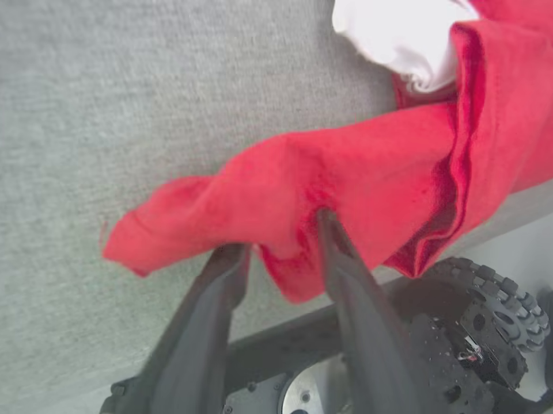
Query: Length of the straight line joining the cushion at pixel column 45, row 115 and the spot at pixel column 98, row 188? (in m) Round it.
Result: 0.03 m
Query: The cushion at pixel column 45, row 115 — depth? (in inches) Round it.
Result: 4 in
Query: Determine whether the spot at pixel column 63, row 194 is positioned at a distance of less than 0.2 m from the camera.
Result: yes
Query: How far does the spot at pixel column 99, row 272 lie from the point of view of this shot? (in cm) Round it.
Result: 11 cm
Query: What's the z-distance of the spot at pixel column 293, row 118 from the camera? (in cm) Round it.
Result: 12 cm
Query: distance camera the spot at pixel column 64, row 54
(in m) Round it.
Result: 0.10 m
